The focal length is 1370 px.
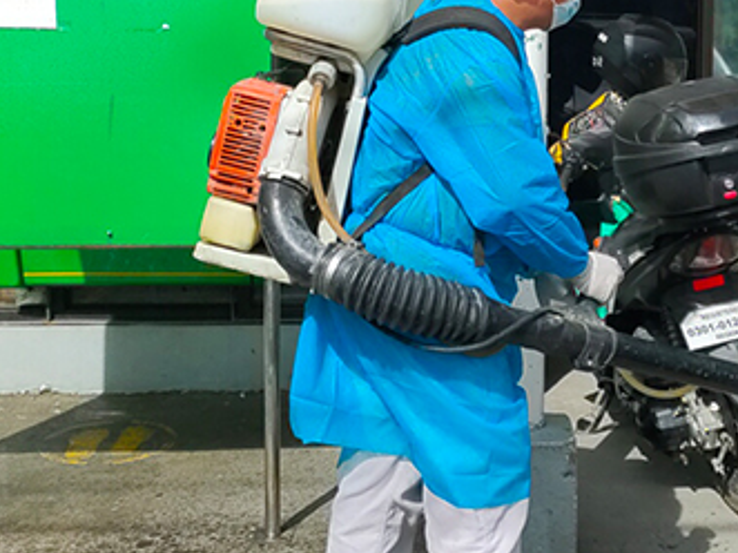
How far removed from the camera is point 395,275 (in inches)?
104

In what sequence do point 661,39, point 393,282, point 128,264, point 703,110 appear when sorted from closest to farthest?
point 393,282, point 703,110, point 661,39, point 128,264

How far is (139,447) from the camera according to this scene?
17.6 ft

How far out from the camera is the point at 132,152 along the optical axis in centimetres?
417

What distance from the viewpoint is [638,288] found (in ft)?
13.7

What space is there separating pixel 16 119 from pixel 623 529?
225cm

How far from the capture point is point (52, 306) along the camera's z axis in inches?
236

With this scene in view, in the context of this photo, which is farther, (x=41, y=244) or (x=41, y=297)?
(x=41, y=297)

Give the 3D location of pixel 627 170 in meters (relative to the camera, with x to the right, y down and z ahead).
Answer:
(0.78, -0.32, 4.09)

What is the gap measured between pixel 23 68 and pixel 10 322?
2.07 meters

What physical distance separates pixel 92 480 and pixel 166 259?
109 cm

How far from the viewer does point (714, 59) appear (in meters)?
6.41

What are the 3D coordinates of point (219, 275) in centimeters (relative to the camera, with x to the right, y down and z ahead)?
(-61, -1, 579)

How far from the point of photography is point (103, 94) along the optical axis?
415 cm

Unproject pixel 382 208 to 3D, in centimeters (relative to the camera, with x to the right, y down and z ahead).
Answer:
(3, -14, 281)

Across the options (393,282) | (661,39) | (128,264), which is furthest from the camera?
(128,264)

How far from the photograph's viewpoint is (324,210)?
2.78 metres

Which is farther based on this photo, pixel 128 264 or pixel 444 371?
pixel 128 264

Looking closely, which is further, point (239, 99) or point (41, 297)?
point (41, 297)

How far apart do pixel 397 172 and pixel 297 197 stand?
0.68 feet

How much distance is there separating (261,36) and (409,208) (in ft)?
4.99

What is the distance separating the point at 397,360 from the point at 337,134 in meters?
0.49

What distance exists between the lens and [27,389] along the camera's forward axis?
6.02 metres
